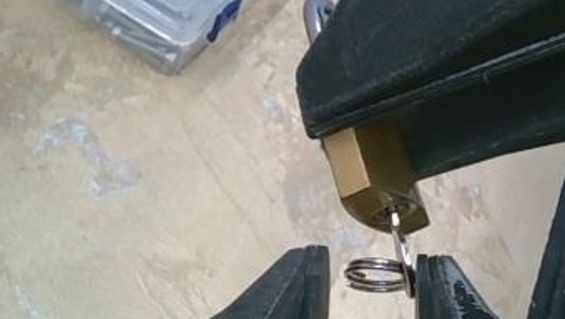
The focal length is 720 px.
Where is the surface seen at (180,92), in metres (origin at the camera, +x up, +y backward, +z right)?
(0.041, -0.450, -0.060)

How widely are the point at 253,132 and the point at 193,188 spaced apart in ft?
0.20

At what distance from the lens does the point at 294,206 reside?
0.42 m

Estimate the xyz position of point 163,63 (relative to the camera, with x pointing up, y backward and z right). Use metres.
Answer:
(0.058, -0.448, -0.069)

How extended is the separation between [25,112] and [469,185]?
0.904 ft

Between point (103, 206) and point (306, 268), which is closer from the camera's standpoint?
point (306, 268)

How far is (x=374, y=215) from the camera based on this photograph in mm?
146

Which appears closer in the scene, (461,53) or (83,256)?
(461,53)

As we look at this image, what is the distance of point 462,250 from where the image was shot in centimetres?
44.4

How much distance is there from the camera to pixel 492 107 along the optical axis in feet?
0.54

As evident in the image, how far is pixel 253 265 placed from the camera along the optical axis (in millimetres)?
392

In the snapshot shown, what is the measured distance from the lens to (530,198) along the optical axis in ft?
1.61

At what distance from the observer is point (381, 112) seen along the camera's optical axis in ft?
0.46

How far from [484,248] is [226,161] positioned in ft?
0.57

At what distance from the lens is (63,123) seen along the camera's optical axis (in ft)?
1.35

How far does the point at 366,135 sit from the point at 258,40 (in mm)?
363

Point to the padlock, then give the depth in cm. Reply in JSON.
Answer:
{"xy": [374, 181], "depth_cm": 14.1}

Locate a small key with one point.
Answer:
(401, 240)
